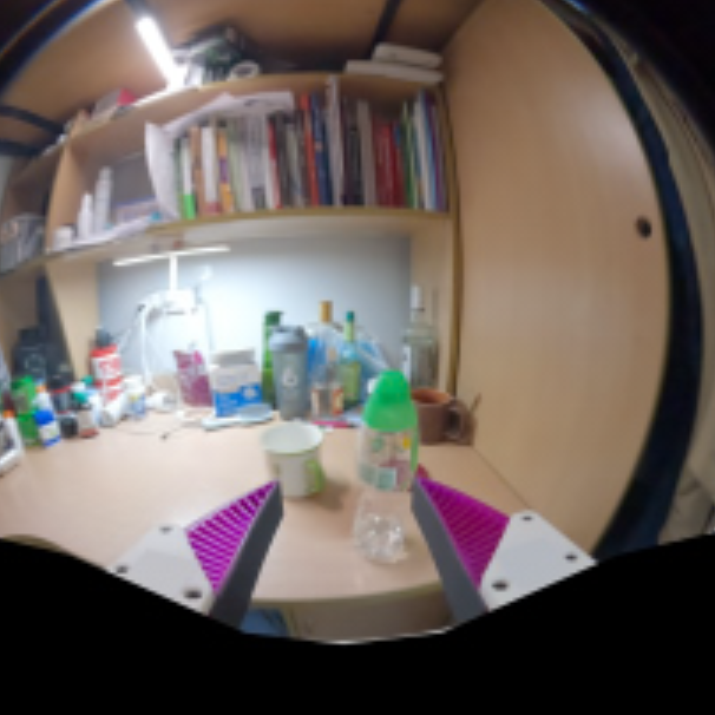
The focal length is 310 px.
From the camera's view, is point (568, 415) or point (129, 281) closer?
point (568, 415)

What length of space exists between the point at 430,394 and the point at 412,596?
450 mm

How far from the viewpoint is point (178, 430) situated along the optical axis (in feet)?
2.05

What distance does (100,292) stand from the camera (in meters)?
0.77

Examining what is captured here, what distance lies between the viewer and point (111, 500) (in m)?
0.34

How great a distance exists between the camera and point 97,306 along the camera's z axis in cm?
69.3

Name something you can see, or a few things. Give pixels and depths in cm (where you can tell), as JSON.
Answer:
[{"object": "clear plastic bottle", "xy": [384, 472]}, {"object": "bright strip lamp", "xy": [161, 47]}, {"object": "light wooden desk", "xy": [125, 493], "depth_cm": 37.1}, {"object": "green cap", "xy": [387, 398], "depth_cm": 27.8}, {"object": "pale cup", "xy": [295, 458], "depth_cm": 41.2}]

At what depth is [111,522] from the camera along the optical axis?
0.30m

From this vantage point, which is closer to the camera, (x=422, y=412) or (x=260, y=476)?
(x=260, y=476)

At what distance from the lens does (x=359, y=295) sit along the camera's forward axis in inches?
37.64

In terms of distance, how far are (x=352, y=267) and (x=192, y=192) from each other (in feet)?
1.75

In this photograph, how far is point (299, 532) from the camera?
14.18 inches

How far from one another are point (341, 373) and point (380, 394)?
0.45 m

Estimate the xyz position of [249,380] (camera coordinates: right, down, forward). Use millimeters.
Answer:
(-265, 56, 732)

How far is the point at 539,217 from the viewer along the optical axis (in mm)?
350

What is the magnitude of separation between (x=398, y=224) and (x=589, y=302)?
472 millimetres

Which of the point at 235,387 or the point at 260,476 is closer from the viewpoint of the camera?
the point at 260,476

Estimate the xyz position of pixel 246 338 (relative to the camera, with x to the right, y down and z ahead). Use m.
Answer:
(-0.347, -0.062, 0.925)
